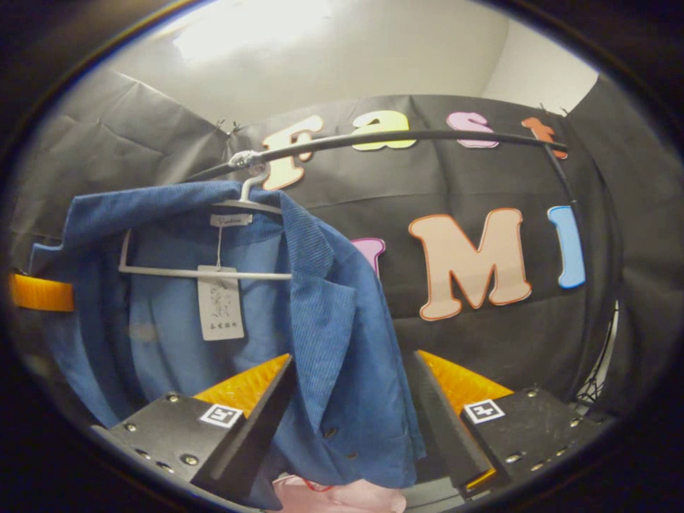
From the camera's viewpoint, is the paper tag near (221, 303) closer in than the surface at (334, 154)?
Yep.
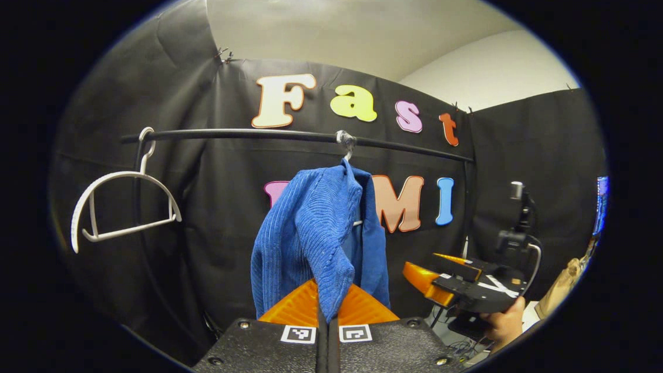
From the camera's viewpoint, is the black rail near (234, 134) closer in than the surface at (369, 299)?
Nope.
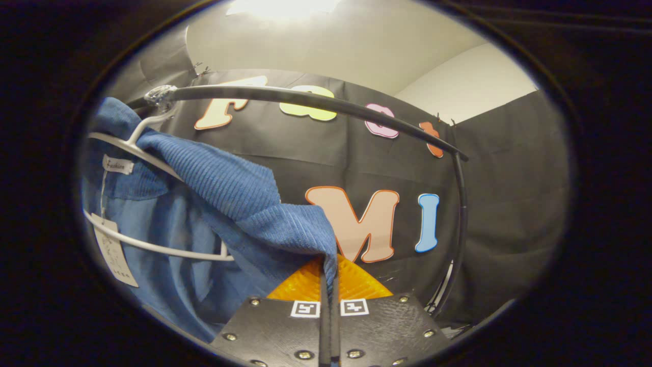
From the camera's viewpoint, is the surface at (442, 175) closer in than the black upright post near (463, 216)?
Nope.
